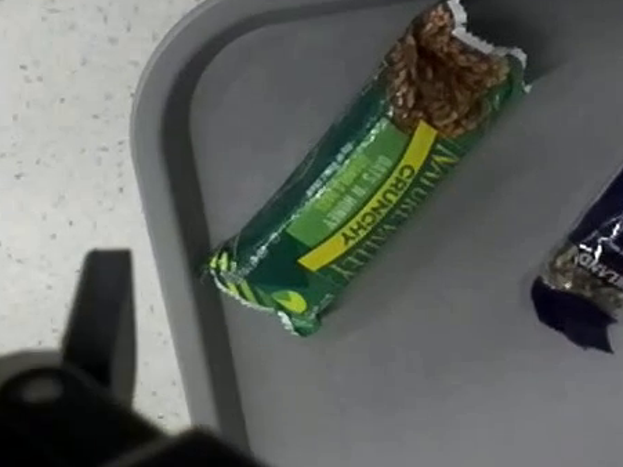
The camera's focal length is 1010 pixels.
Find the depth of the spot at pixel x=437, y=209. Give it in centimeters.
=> 38.5 cm
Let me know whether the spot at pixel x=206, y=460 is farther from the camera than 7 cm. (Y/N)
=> Y
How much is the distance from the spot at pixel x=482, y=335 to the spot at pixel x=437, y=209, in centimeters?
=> 6.2 cm
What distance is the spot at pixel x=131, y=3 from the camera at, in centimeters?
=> 33.5 cm
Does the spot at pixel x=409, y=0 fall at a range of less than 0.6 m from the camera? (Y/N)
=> Y
